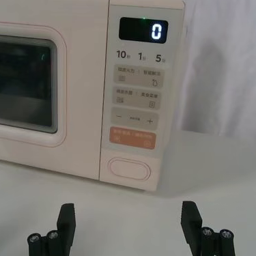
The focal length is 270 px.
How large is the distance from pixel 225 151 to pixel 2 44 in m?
0.425

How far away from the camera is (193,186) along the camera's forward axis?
0.413 meters

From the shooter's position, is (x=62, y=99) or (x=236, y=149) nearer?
(x=62, y=99)

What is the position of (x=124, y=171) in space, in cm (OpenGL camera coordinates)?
(-0.6, -5.8, -36.3)

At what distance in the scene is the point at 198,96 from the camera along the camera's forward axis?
654mm

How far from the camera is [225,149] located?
21.07 inches

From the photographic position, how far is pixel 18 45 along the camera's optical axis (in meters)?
0.326

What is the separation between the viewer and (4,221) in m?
0.308

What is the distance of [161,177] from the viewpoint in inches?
16.80

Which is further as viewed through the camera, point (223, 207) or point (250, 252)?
point (223, 207)

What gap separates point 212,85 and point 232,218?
362mm

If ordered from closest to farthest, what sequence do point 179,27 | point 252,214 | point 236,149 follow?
point 179,27, point 252,214, point 236,149

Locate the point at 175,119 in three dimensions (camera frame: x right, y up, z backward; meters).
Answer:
(0.120, 0.023, -0.688)

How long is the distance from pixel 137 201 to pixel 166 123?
115mm

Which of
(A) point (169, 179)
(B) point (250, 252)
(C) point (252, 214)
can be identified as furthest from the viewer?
(A) point (169, 179)

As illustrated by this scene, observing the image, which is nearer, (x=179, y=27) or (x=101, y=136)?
(x=179, y=27)

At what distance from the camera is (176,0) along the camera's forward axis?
278 mm

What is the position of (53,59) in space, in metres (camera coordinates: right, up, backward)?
(-0.092, 0.085, -0.325)

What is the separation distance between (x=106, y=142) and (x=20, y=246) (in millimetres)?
154

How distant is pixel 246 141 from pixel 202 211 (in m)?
0.271

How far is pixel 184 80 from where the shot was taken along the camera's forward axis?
64.8 cm

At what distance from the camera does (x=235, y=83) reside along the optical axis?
626mm

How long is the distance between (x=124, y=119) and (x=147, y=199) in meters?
0.120
